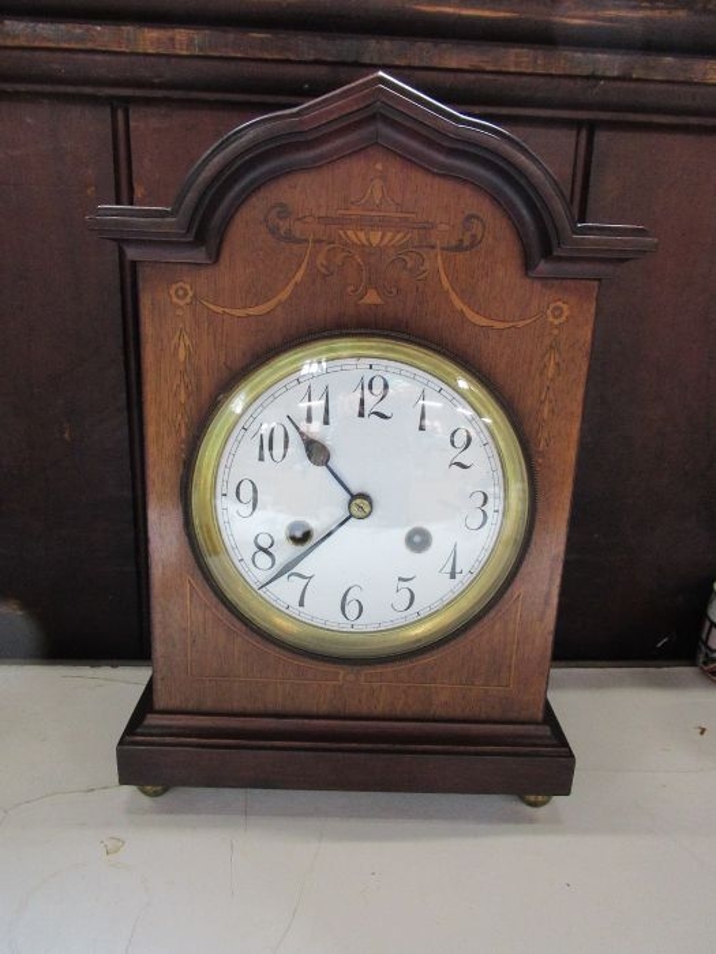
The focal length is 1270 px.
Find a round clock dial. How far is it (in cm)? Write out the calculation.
Location: (359, 496)
Edges: (187, 507), (528, 488)
Apparent span = √((528 − 187)² + (507 − 488)²) = 342 px
True span ≈ 16.9 cm
Depth = focal length × true span ÷ apparent span = 1270 × 16.9 ÷ 342 = 62.8 cm
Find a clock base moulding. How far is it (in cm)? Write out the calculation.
Location: (342, 755)
Edges: (117, 747), (572, 759)
Apparent span = √((572 − 117)² + (759 − 747)²) = 455 px
True span ≈ 23.2 cm
Depth = focal length × true span ÷ apparent span = 1270 × 23.2 ÷ 455 = 64.8 cm
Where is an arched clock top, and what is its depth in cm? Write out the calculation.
Location: (355, 134)
Edges: (101, 207), (653, 240)
Apparent span = √((653 − 101)² + (240 − 207)²) = 553 px
True span ≈ 25.1 cm
Depth = focal length × true span ÷ apparent span = 1270 × 25.1 ÷ 553 = 57.6 cm
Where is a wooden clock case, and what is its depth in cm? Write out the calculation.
Location: (397, 270)
Edges: (342, 788), (381, 74)
Apparent span = √((381 − 342)² + (788 − 74)²) = 715 px
True span ≈ 34.2 cm
Depth = focal length × true span ÷ apparent span = 1270 × 34.2 ÷ 715 = 60.7 cm
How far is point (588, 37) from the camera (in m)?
0.692
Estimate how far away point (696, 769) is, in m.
0.699
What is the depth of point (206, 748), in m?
0.644
